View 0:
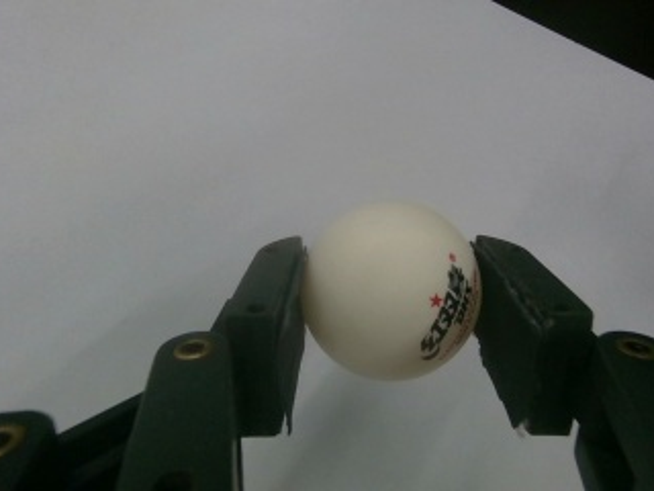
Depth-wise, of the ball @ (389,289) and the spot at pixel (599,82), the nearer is the ball @ (389,289).
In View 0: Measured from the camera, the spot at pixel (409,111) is 25 cm away.
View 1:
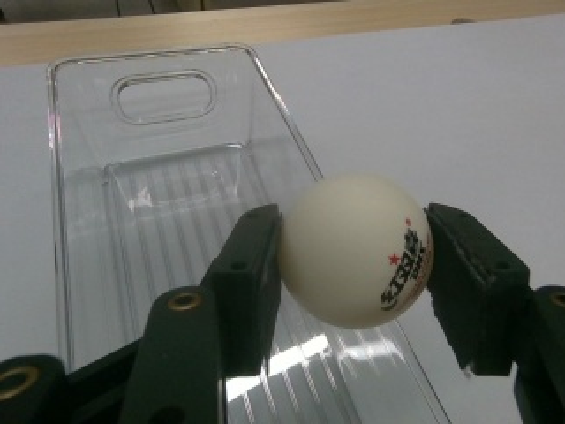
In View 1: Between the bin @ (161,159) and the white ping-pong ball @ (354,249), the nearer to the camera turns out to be the white ping-pong ball.
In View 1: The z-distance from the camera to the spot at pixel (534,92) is 34 cm.
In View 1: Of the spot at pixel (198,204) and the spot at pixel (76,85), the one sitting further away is the spot at pixel (198,204).
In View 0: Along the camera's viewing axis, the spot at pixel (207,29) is 27 cm out.
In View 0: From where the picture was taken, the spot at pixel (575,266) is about 20 cm away.
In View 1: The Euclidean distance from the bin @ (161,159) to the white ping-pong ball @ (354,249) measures 21 cm.
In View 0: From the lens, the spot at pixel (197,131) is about 21 cm away.
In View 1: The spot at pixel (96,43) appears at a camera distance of 36 cm.
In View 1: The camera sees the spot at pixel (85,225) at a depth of 23 cm.
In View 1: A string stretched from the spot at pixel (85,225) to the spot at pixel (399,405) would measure 19 cm.
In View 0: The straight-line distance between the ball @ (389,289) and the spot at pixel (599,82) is 32 cm.
